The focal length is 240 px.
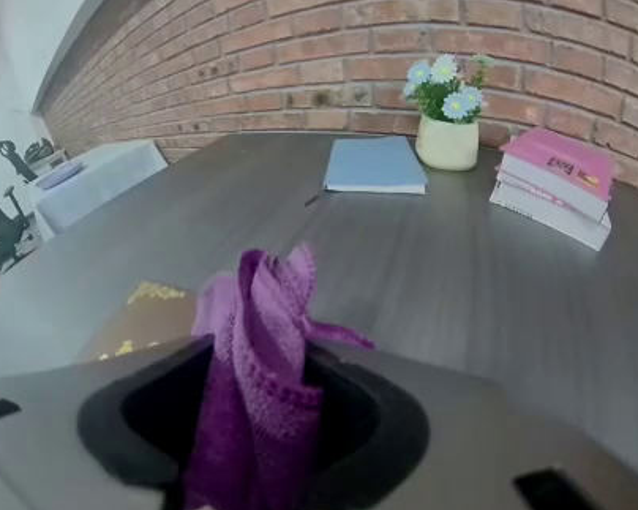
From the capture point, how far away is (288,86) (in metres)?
0.515

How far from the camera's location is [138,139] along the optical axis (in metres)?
0.885

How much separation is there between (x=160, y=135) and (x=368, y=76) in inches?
35.74

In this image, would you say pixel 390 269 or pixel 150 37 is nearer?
pixel 390 269

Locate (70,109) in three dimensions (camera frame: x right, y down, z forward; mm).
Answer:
(-1946, -1153, 1003)

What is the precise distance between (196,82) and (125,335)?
81.2 cm

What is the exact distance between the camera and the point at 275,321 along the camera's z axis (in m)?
0.097

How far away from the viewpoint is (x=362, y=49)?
1.341 feet

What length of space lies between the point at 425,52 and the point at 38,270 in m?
0.832

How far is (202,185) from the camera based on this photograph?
15.98 inches

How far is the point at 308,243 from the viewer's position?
0.274 meters

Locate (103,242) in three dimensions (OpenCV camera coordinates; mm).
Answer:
(-344, -10, 284)

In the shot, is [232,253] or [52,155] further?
[52,155]

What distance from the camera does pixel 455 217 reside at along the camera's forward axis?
0.297m

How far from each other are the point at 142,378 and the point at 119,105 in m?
1.427

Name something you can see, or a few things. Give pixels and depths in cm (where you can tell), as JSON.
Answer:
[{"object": "cloth", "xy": [262, 357]}, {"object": "book", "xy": [120, 326], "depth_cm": 14.1}]

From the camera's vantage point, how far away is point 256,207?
1.099 ft

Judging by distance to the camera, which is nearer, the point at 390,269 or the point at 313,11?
the point at 390,269
